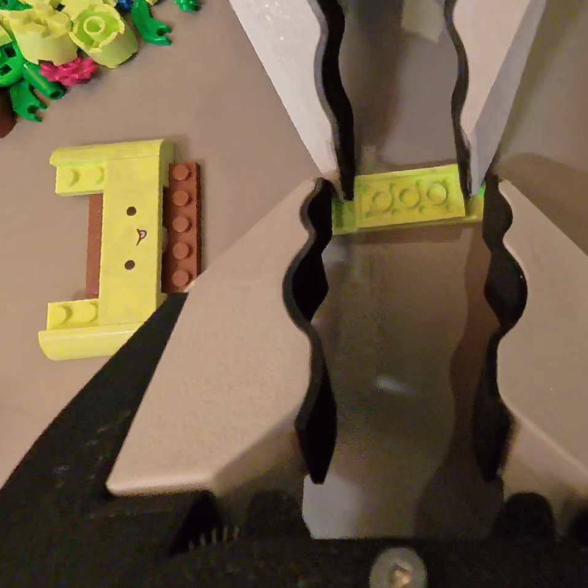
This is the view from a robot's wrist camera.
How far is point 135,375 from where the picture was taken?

8.7 cm

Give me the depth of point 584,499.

5.9 cm

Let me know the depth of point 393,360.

14.2 cm

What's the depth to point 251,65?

16.2 cm

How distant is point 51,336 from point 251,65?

9.9 cm

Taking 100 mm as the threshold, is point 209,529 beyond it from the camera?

no

